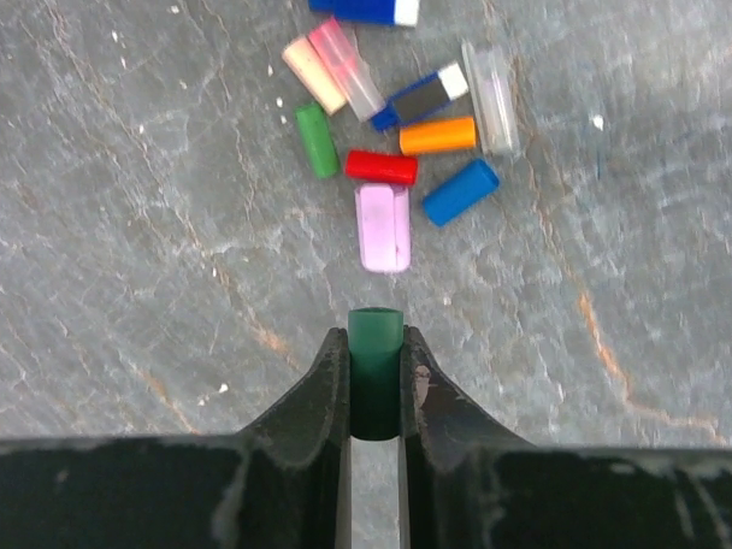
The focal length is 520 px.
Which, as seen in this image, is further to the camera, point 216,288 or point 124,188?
point 216,288

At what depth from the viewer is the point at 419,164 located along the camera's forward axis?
0.741ft

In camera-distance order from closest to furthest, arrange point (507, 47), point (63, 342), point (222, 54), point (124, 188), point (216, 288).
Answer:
point (507, 47), point (222, 54), point (124, 188), point (216, 288), point (63, 342)

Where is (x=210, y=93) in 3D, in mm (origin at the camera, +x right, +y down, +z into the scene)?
(-69, -80, 231)

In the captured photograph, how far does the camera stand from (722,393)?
0.250m

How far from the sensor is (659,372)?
0.252 metres

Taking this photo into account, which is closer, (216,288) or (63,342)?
(216,288)

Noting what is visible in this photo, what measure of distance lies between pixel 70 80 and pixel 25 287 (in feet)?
0.468

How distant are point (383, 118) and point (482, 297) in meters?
0.100

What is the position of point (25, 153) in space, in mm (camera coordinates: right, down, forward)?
(-174, -62, 270)

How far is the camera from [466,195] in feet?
0.709

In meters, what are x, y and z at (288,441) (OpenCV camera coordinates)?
(-0.011, 0.023, 0.073)

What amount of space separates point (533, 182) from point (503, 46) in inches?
2.23

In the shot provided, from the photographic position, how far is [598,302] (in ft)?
0.788

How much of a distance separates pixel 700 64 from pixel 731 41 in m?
0.011

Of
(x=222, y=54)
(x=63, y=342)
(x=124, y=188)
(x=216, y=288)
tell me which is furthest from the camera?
(x=63, y=342)

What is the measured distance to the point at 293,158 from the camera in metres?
0.238

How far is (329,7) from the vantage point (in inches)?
7.64

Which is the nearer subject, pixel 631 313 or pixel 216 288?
pixel 631 313

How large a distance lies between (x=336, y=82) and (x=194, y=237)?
11.6 centimetres

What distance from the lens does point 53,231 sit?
0.293m

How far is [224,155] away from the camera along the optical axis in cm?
24.6

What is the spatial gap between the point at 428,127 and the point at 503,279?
83mm
